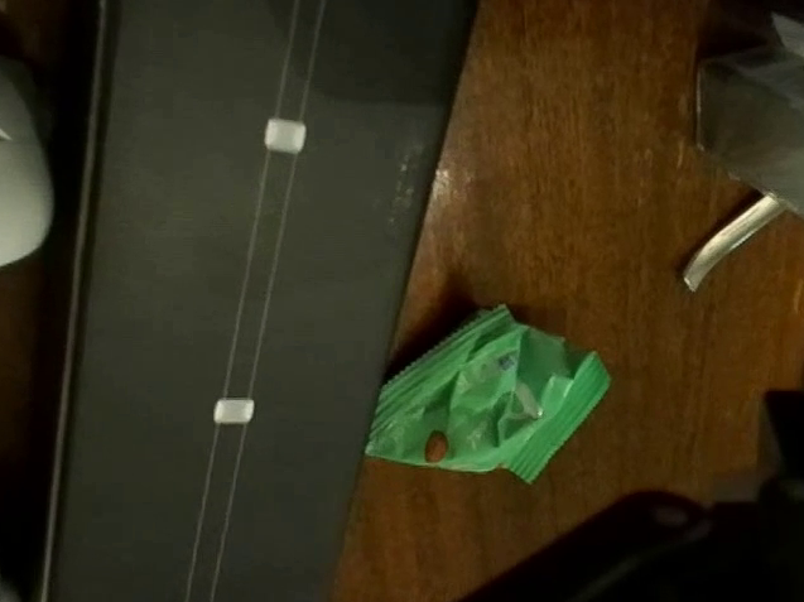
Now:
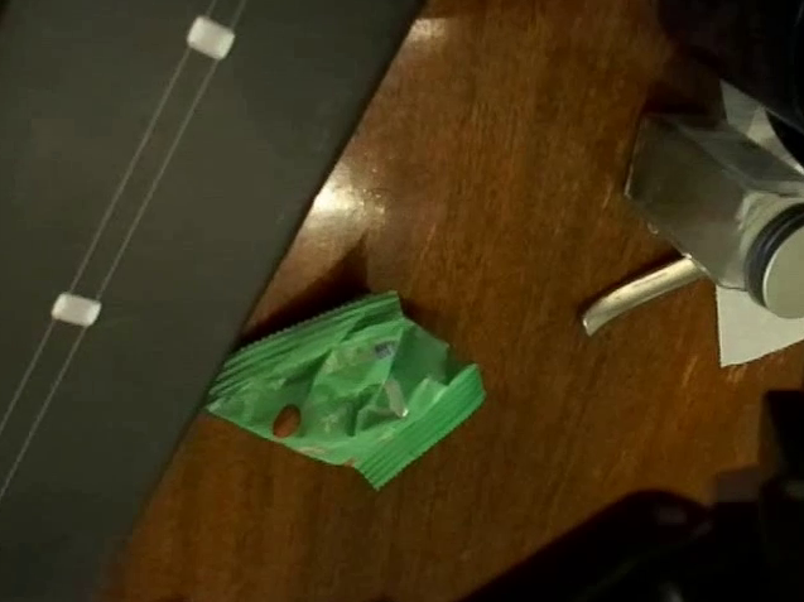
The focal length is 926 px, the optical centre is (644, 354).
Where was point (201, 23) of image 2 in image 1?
[273, 124]
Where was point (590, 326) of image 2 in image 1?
[691, 282]
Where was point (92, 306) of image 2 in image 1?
[246, 404]
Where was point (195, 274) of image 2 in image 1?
[326, 350]
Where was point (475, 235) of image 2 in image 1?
[563, 227]
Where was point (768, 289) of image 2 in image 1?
out of view
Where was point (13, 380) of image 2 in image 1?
[198, 484]
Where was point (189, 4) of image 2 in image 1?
[259, 108]
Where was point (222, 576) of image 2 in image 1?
[413, 590]
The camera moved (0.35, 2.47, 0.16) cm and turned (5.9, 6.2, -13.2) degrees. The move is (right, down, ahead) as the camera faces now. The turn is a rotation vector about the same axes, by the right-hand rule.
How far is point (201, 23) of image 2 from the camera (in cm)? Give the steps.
Same point in image 1: (273, 124)
Lens distortion: small
Without the rotation = (273, 124) rotated by (-5.9, -6.2, 13.2) degrees = (217, 123)
Shift in y = 123 − 23 = 100 px
Pixels from centre = 123 − 354 = -231 px
Depth = (focal length × move down − pixels from centre × move ahead) ÷ shift = (926 × 2.47 − (-231) × 0.16) ÷ 100 = (2287.22 − (-36.96)) ÷ 100 = 2324.18 ÷ 100 = 23.2 cm
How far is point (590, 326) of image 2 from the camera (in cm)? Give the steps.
Same point in image 1: (691, 282)
Lens distortion: small
Without the rotation = (691, 282) rotated by (-5.9, -6.2, 13.2) degrees = (596, 378)
Shift in y = 378 − 326 = 52 px
Pixels from centre = 378 − 354 = 24 px
Depth = (focal length × move down − pixels from centre × move ahead) ÷ shift = (926 × 2.47 − 24 × 0.16) ÷ 52 = (2287.22 − 3.84) ÷ 52 = 2283.38 ÷ 52 = 43.9 cm
